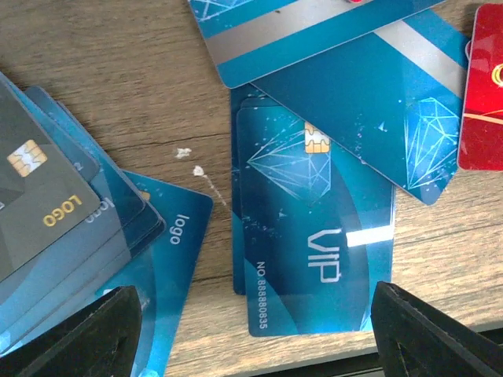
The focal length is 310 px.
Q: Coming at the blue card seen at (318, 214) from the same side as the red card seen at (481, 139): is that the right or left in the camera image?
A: right
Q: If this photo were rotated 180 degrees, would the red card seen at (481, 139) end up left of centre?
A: yes
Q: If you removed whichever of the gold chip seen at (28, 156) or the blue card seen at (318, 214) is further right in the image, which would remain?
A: the gold chip
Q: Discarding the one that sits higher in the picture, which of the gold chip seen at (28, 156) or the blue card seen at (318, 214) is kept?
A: the blue card
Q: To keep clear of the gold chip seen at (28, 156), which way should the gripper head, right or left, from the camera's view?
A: right
